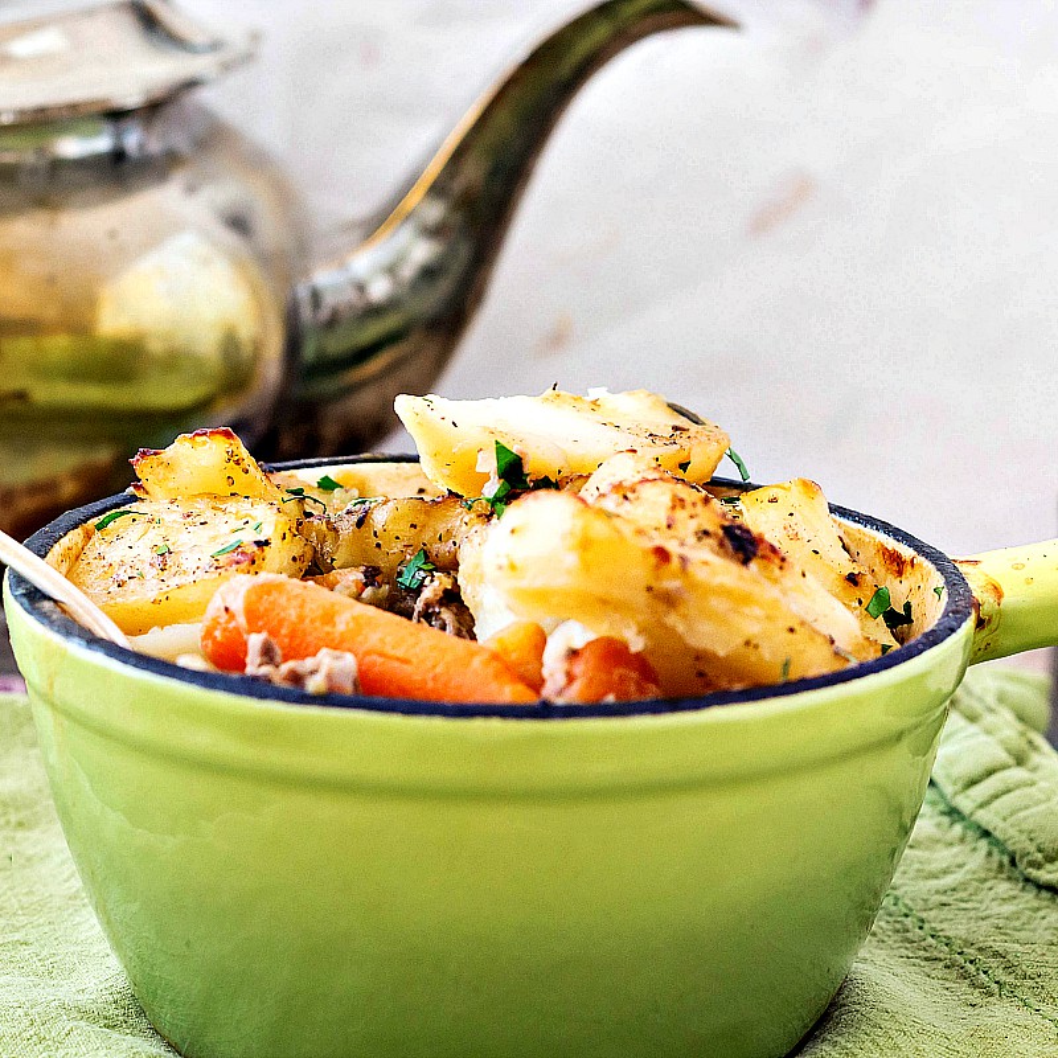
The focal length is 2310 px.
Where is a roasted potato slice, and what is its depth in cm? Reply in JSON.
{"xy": [652, 593], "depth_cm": 31.1}
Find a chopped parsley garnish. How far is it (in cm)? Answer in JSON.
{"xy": [508, 482], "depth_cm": 35.7}
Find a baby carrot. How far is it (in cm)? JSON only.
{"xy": [357, 635], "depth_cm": 32.3}
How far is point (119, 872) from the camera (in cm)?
33.5
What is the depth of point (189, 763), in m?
0.316
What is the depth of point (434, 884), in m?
0.311
